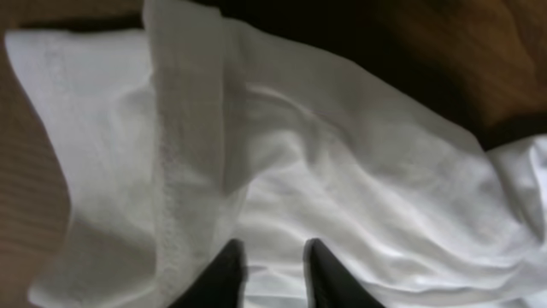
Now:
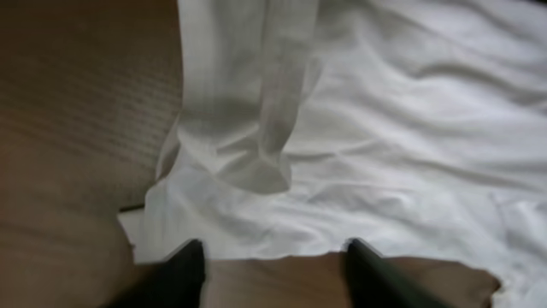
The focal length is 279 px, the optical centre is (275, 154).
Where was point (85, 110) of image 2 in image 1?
[14, 206]
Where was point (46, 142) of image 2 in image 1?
out of view
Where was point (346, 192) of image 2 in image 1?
hidden
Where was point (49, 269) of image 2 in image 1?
out of view
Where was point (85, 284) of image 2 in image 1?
out of view
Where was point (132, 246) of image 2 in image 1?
out of view
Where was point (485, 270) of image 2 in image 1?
out of view
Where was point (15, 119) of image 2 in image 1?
out of view
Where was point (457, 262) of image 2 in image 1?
out of view
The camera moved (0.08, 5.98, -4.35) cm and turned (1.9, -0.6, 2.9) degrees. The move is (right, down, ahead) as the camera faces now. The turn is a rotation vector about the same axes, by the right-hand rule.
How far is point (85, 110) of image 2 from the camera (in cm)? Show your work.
Match in image 1: (14, 206)
Lens distortion: small
Corrected for the turn = (14, 206) rotated by (-1.9, 0.6, -2.9) degrees = (21, 228)
Parallax in y = 228 − 110 = 118 px
Pixels from centre = 228 − 154 = 74 px
Depth = (focal length × move down − pixels from centre × move ahead) / parallax = (279 × 5.98 − 74 × (-4.35)) / 118 = (1668.42 − (-321.9)) / 118 = 1990.32 / 118 = 16.9 cm
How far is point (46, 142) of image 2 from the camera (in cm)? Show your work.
Match in image 1: out of view, so can't triangulate
Depth by eye ≈ 17.1 cm
